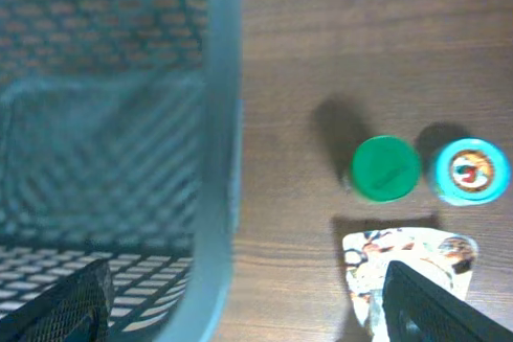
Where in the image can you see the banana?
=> No banana in view, so I can't say.
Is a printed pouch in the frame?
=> Yes
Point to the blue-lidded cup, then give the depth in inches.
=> (472, 171), 15 inches
